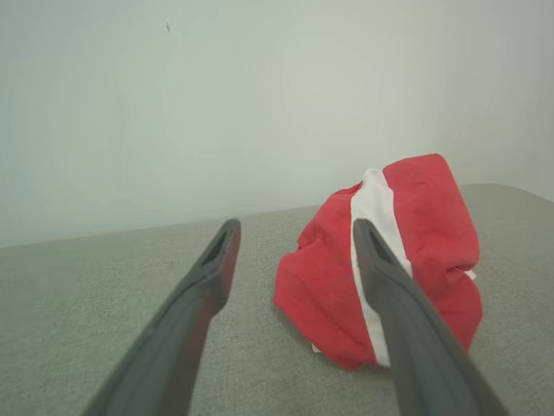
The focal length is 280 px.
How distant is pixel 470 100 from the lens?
0.64 metres

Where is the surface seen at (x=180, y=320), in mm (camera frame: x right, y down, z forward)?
(-24, 28, 69)

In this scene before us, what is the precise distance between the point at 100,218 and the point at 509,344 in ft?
1.96

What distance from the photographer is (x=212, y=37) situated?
46.2cm

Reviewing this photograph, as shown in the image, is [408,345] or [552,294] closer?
[408,345]

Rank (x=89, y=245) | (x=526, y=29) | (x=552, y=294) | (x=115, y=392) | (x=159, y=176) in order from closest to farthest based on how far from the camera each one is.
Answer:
1. (x=115, y=392)
2. (x=552, y=294)
3. (x=89, y=245)
4. (x=159, y=176)
5. (x=526, y=29)

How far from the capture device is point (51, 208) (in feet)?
1.58

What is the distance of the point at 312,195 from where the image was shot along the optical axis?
0.62 m

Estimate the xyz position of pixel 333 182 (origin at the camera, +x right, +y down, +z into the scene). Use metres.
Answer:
(0.127, -0.055, 0.622)

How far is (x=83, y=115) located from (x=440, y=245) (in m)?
0.52

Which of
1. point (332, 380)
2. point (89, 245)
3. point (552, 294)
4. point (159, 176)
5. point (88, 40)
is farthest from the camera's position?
point (159, 176)

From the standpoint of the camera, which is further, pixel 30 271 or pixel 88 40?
pixel 88 40

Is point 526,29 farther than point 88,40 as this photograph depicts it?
Yes

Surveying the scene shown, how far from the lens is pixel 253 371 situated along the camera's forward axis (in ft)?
0.62

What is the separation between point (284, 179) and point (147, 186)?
0.26m

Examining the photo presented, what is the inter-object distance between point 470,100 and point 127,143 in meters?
0.74

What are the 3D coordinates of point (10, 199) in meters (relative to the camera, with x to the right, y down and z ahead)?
(-0.432, -0.015, 0.459)

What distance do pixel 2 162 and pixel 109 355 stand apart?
0.43 meters

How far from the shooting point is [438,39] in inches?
22.27

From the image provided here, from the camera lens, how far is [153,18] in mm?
432

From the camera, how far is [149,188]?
1.694 ft

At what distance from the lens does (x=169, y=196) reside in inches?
20.94

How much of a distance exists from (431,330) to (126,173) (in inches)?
20.97
